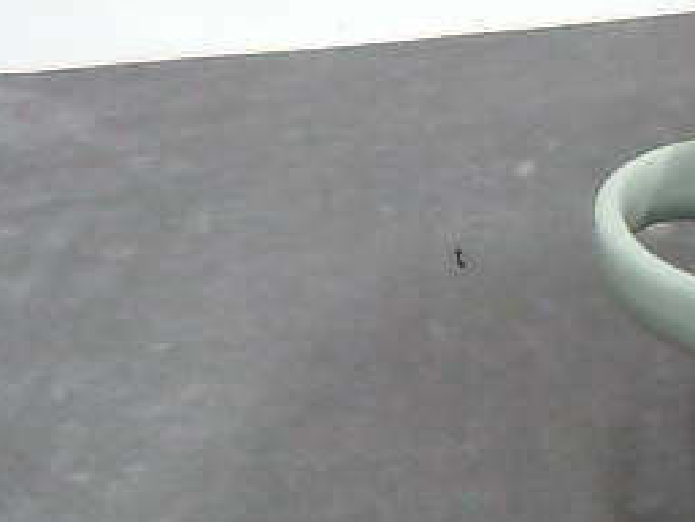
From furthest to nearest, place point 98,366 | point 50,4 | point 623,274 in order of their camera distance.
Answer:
1. point 50,4
2. point 98,366
3. point 623,274

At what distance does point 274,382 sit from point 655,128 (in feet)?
0.854

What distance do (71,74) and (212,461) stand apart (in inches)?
17.98

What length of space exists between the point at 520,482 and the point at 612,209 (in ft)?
0.529

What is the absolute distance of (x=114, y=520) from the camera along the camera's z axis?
0.358 m

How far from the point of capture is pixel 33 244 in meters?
0.547

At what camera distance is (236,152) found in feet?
2.048

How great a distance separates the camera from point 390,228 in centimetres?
51.5

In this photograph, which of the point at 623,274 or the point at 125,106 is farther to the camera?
the point at 125,106

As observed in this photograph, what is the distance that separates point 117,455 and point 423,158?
0.248 m

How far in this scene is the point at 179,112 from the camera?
698mm

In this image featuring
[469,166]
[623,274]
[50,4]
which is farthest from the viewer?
[50,4]

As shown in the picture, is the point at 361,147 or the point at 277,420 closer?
the point at 277,420

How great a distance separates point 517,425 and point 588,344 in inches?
2.05

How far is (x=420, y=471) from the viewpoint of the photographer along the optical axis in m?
0.358

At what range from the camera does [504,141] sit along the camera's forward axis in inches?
23.19

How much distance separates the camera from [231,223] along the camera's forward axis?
21.36 inches

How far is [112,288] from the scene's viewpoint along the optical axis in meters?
0.499

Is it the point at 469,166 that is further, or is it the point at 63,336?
the point at 469,166

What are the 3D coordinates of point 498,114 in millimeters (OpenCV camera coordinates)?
(76, -73, 626)

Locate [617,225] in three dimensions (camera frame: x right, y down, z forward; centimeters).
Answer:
(4.4, -0.6, 19.7)

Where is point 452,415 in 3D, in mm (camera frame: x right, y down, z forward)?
(33, 48, 383)

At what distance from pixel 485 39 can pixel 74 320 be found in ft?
1.177
